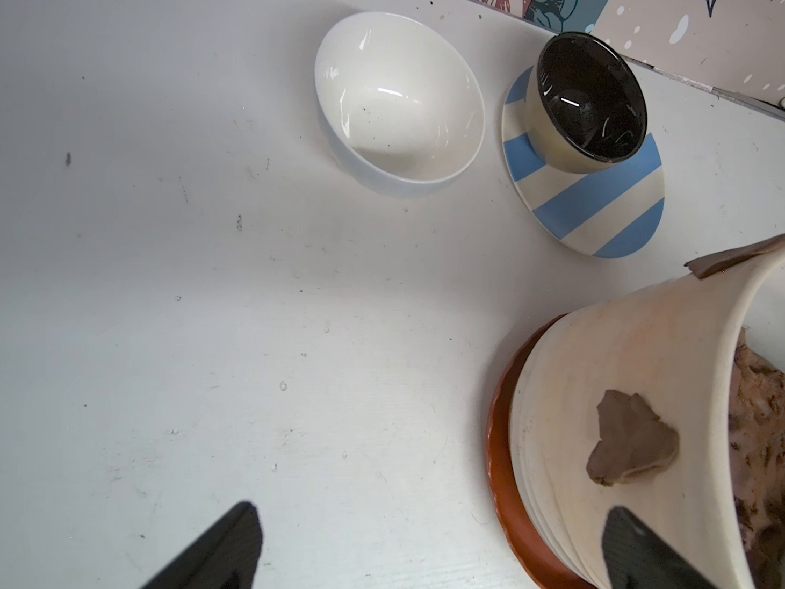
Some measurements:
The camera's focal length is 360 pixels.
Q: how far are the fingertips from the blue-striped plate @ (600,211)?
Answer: Roughly 35 cm.
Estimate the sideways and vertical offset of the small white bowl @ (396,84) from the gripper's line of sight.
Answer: 3 cm left and 11 cm up to line up with the small white bowl @ (396,84).
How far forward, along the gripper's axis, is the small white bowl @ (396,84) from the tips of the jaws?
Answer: It's 26 cm.
